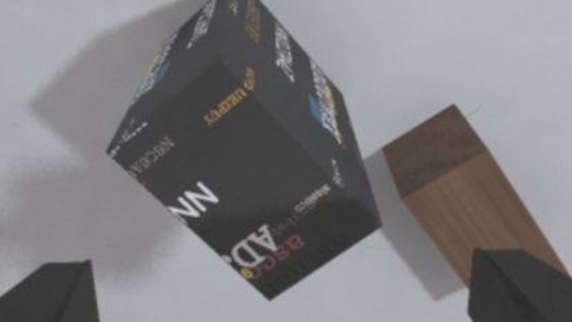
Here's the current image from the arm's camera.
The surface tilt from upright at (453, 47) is 90°.
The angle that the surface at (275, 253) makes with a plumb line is 90°.
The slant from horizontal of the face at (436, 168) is 90°.
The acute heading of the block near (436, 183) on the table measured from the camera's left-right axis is 55°.
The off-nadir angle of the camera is 28°.
